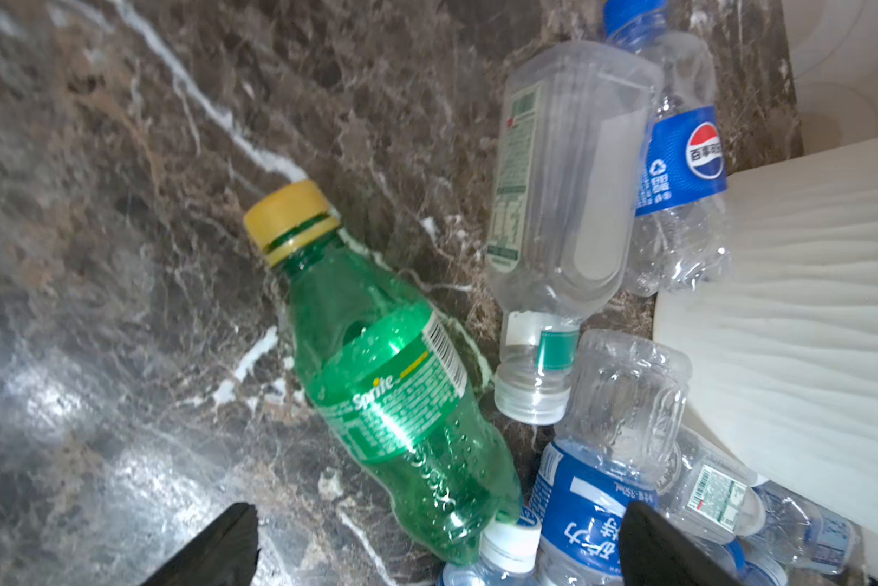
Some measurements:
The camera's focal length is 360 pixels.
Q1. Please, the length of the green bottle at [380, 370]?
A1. 15.0 cm

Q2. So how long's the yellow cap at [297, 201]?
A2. 3.0 cm

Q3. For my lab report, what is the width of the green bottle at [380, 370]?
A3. 5.6 cm

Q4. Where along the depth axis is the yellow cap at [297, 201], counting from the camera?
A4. 13.2 cm

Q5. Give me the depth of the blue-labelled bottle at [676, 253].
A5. 19.7 cm

